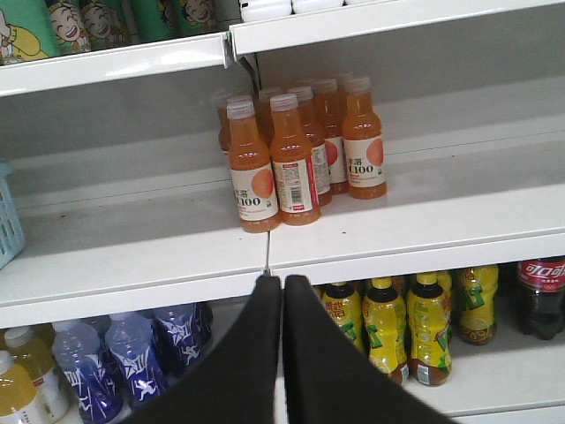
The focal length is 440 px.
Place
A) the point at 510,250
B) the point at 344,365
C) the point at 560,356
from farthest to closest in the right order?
the point at 560,356 > the point at 510,250 > the point at 344,365

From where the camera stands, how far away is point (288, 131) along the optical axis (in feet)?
2.097

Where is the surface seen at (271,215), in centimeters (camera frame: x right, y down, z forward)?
(-1.5, 2.5, 67.3)

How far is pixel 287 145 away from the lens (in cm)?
64.0

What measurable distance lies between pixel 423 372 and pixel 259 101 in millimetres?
507

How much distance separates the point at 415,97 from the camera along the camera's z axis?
0.837 m

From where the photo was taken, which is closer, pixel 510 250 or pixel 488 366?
pixel 510 250

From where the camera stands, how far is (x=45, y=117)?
849mm

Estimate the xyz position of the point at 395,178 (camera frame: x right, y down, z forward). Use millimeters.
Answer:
(207, -37, 798)

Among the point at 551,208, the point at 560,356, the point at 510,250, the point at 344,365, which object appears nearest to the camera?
the point at 344,365

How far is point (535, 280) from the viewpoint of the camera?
2.417 ft

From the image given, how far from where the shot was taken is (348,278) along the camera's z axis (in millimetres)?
575

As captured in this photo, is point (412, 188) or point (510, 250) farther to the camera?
point (412, 188)

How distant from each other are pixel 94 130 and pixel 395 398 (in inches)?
35.24

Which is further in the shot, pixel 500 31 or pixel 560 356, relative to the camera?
pixel 500 31

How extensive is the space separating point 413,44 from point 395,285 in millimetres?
439

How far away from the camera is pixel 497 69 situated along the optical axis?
0.816 metres

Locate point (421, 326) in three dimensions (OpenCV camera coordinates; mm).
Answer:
(217, 198, 681)

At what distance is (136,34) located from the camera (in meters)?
0.763

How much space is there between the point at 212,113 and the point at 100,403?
0.545m

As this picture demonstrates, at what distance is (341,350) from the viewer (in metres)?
0.080

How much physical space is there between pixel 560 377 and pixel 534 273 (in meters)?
0.166

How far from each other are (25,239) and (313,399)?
857 millimetres
